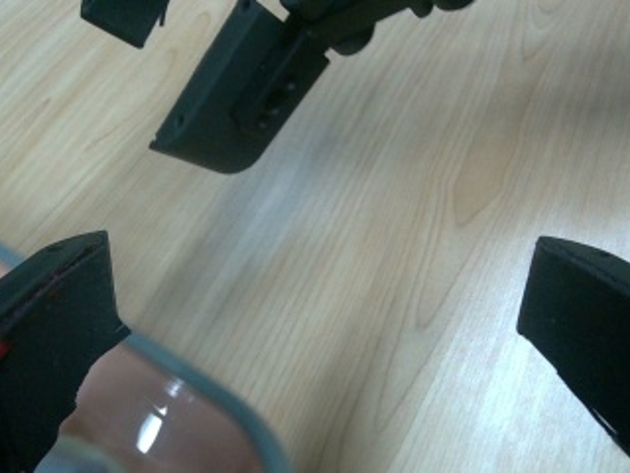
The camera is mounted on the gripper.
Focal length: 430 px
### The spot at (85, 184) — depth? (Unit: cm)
25.1 centimeters

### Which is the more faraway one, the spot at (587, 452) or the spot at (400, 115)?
The spot at (400, 115)

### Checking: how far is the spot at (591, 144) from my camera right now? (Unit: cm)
24.5 centimeters

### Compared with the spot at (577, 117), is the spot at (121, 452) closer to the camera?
Yes

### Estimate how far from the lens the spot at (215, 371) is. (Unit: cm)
19.8 centimeters

